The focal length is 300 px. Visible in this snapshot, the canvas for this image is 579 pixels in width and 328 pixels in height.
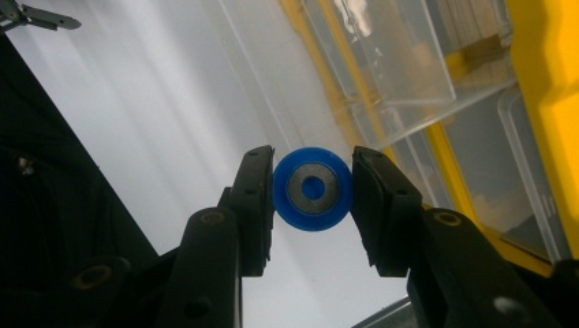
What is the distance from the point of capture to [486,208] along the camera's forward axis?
8.38 inches

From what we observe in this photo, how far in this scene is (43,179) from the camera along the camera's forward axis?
430 mm

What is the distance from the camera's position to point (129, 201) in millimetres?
398

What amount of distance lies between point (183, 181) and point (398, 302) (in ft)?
1.285

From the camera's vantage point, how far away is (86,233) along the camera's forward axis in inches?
17.93

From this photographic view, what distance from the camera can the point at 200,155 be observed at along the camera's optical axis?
0.402 m

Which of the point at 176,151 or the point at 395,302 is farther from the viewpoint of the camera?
the point at 395,302

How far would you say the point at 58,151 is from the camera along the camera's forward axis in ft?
1.380

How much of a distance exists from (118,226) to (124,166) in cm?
11.9

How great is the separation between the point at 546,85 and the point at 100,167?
439 millimetres

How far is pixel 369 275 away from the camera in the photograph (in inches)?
18.47

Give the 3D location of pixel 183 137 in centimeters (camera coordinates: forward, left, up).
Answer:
(39.4, 14.0, 3.5)

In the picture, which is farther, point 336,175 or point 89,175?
point 89,175

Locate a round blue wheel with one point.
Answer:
(313,189)

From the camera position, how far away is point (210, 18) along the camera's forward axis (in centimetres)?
37.2

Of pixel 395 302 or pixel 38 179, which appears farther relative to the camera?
pixel 395 302

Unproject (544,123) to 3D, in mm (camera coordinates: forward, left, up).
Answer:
(118, -102, 16)

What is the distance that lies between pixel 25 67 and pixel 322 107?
385 mm
